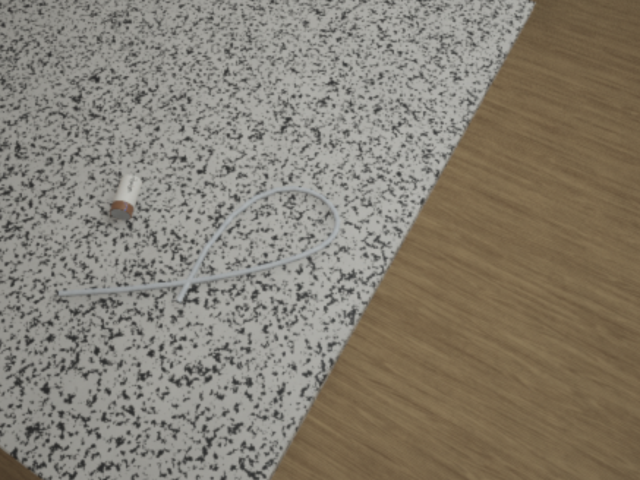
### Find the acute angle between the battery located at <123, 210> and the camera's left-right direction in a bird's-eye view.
85°.

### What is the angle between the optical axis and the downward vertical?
30°.

